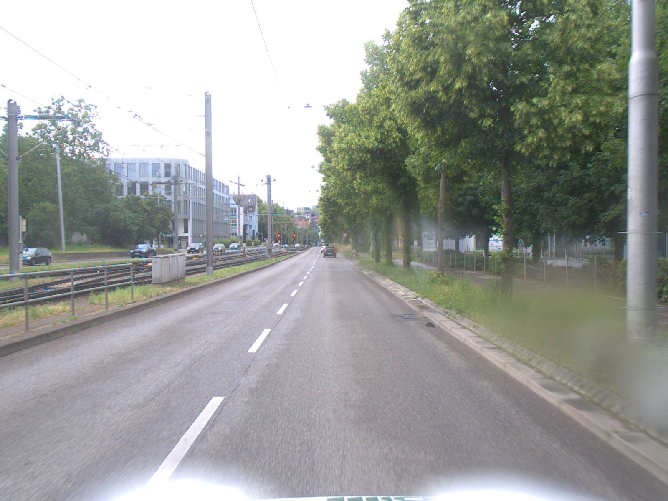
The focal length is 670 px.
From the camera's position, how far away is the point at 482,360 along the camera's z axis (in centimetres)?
929

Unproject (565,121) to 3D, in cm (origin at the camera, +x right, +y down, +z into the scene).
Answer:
(423, -224, 1223)

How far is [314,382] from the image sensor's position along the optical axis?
7.82 metres

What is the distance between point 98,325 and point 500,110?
9.33 m

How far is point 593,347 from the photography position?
874cm

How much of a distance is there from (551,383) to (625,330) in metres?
3.87

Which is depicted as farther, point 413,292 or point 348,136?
point 348,136

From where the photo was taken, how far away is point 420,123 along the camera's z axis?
1452 cm

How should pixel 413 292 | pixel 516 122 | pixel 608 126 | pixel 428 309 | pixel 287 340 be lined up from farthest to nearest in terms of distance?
pixel 413 292 → pixel 428 309 → pixel 516 122 → pixel 608 126 → pixel 287 340

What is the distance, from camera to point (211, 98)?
30.6 meters

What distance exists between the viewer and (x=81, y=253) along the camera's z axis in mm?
71520

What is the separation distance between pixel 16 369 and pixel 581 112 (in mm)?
9723

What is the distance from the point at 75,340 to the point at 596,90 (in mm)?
10291

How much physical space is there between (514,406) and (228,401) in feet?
9.23

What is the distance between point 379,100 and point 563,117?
19.1 meters

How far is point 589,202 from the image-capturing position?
21.8 metres

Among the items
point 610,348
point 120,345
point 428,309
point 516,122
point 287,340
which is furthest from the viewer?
point 428,309

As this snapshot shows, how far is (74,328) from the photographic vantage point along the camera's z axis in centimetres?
1198

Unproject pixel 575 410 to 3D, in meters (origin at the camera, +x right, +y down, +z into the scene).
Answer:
(2.28, 1.44, 6.32)

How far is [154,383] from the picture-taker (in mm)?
7710

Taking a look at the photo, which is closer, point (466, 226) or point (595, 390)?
point (595, 390)

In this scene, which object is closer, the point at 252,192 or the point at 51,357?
the point at 51,357

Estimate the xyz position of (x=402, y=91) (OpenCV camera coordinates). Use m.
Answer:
(1.64, -3.65, 16.15)
